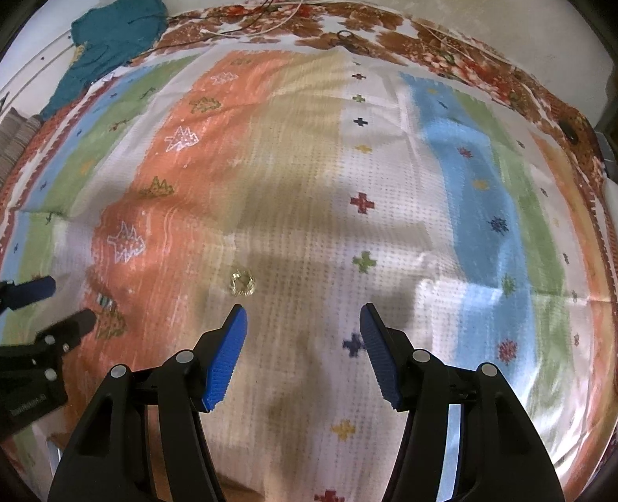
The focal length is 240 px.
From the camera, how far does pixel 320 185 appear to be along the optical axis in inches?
7.60

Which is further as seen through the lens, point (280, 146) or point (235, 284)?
point (280, 146)

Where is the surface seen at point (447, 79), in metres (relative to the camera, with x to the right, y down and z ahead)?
(0.289, -0.358, 0.346)

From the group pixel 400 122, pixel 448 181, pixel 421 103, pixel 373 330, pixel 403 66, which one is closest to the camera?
pixel 373 330

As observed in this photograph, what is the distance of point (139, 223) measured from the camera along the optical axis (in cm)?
16.6

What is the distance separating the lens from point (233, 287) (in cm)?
15.8

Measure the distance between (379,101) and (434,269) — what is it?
22.9cm

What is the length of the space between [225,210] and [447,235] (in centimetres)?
18.2

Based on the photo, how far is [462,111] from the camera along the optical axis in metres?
0.286

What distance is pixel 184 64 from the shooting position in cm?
30.4

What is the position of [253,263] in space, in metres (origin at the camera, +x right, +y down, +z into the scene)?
(-0.039, 0.009, 0.164)

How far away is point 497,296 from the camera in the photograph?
0.515 feet

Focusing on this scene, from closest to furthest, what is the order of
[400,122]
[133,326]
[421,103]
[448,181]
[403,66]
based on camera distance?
[133,326] → [448,181] → [400,122] → [421,103] → [403,66]

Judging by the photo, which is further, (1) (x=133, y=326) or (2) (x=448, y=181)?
(2) (x=448, y=181)

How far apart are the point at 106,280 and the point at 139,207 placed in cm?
6.9

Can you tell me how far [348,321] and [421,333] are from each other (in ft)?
0.169

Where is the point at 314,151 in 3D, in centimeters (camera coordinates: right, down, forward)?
(0.5, -9.1, 20.9)

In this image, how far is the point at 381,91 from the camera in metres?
0.271

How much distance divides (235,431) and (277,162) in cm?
21.3

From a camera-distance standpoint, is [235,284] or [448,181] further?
[448,181]

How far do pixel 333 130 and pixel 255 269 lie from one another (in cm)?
16.1

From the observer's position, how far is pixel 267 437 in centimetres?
11.8

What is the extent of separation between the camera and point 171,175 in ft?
0.651
